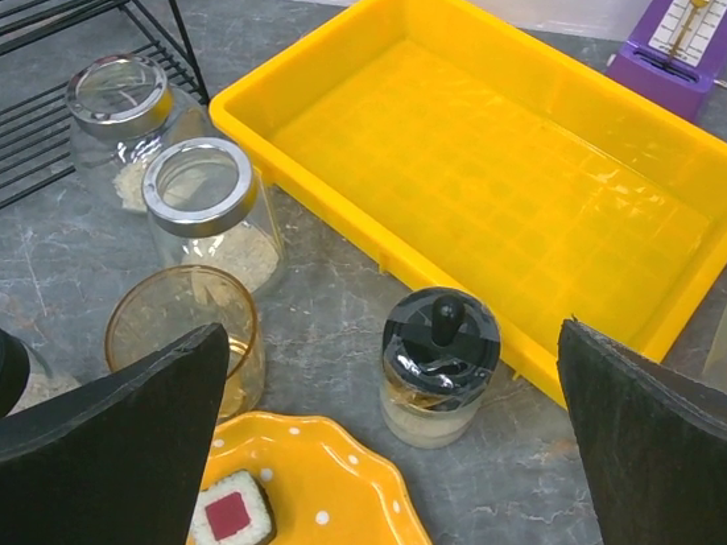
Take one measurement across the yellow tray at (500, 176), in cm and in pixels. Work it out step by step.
Actual size ≈ 37.1 cm
Edges: (303, 37), (697, 308)
Size in pixels = √((697 − 303)² + (308 − 37)²) = 478 px
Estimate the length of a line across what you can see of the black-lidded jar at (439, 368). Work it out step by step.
Actual size ≈ 5.7 cm
Edges: (381, 364), (493, 372)
Size in pixels = √((493 − 381)² + (372 − 364)²) = 112 px
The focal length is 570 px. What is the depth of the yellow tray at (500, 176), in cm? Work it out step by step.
Depth = focal length × actual size / size in pixels = 570 × 37.1 / 478 = 44.2 cm
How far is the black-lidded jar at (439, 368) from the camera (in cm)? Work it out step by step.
Depth = focal length × actual size / size in pixels = 570 × 5.7 / 112 = 29.0 cm
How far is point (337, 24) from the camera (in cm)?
49.7
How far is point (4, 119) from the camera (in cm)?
51.1
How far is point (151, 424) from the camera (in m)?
0.10
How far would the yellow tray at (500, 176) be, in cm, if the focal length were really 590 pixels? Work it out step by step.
Depth = focal length × actual size / size in pixels = 590 × 37.1 / 478 = 45.8 cm
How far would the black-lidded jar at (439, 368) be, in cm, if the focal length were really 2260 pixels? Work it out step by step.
Depth = focal length × actual size / size in pixels = 2260 × 5.7 / 112 = 115.0 cm
